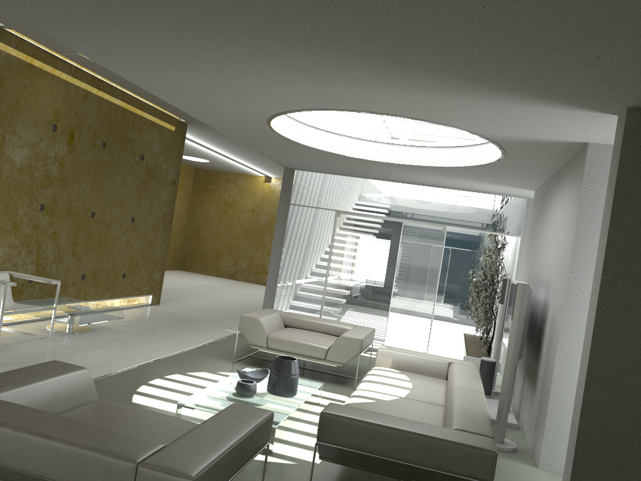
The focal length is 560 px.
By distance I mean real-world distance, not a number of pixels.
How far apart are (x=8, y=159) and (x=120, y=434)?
4986 mm

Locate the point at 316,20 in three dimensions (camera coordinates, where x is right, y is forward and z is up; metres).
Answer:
(-0.02, 2.91, 1.15)

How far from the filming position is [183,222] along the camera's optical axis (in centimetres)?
1735

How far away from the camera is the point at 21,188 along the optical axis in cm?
653

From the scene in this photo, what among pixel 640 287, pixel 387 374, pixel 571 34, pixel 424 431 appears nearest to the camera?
pixel 571 34

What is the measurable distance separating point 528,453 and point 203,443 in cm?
349

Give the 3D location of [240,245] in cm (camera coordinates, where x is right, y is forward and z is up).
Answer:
(-248, 1709, -16)

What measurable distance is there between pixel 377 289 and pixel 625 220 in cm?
551

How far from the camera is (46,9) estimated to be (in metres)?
3.38

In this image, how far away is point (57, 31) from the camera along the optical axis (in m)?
3.79

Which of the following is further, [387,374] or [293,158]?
[293,158]

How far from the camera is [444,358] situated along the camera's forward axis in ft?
18.6

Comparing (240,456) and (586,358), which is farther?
(586,358)

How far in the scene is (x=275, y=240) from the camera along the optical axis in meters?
9.33

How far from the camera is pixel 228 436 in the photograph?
103 inches

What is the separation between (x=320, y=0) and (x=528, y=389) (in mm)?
4540

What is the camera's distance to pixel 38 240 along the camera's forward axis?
6913 mm

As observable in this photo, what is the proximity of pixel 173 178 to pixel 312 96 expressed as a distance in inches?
235

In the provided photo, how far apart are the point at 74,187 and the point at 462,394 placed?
18.8 ft

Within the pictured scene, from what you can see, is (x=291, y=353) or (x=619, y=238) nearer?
(x=619, y=238)

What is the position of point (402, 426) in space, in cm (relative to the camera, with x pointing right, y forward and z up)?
(47, 319, -107)

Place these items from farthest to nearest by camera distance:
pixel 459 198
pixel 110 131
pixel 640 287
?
pixel 459 198, pixel 110 131, pixel 640 287

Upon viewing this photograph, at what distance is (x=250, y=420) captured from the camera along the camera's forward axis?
114 inches
